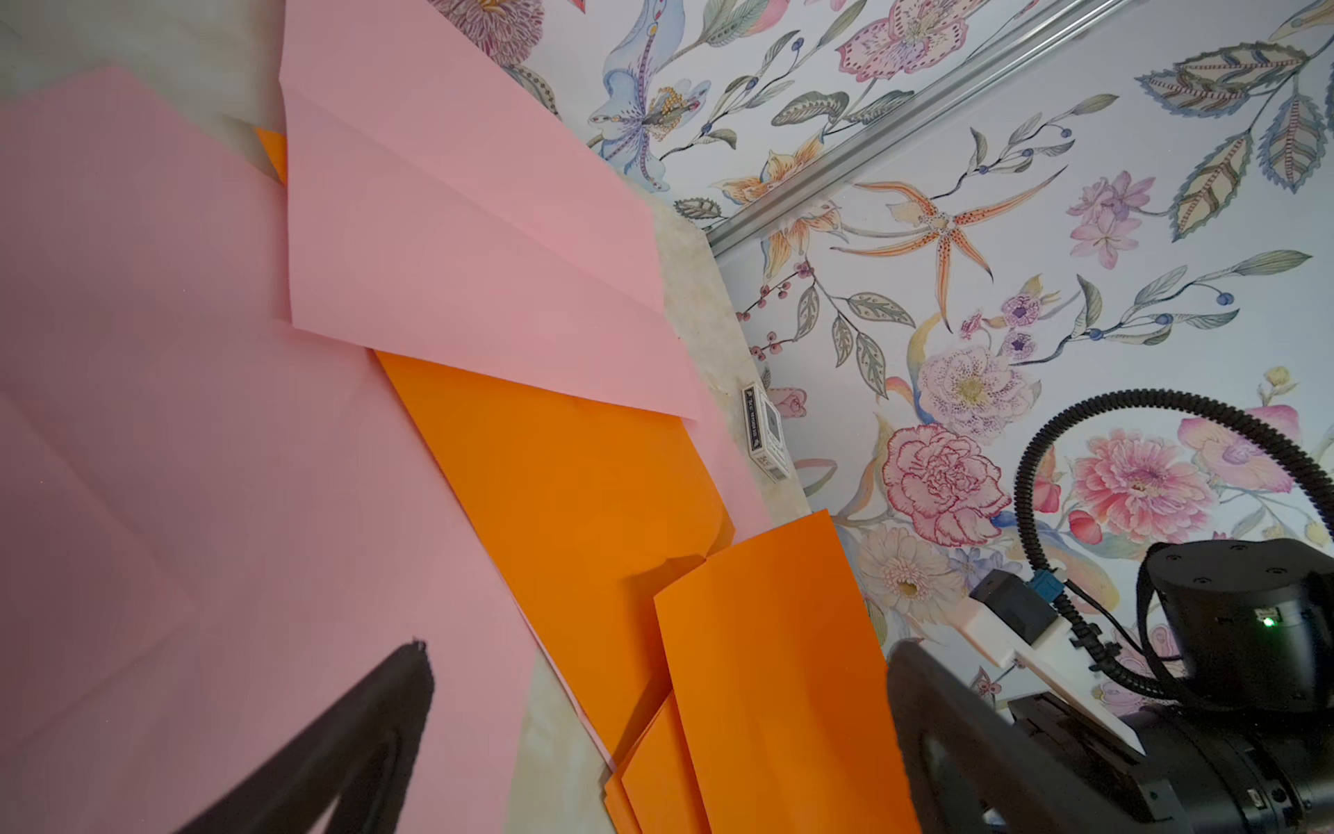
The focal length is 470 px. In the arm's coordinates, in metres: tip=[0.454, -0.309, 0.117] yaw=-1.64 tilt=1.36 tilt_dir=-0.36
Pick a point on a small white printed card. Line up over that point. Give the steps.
Small white printed card: pixel (763, 434)
Where the gripper would land: (391, 731)
Offset right in the image ≈ 0.292 m
Offset up in the image ≈ 0.290 m
Image right, in the arm's axes = (cos(yaw), sin(yaw)) = (cos(-1.64), sin(-1.64)) = (-0.069, -0.998)
Image up, in the arm's axes = (-sin(yaw), cos(yaw)) = (0.998, -0.069)
Move = offset right × image right + offset up × image up = 0.292 × (-0.069, -0.998) + 0.290 × (0.998, -0.069) = (0.269, -0.311) m
New position = tip + move = (0.454, -0.309) + (0.269, -0.311) = (0.723, -0.620) m
Distance to move = √(0.269² + (-0.311)²) = 0.411 m
Lined up to begin with (within 0.02 m)? 0.411 ≥ 0.02, so no
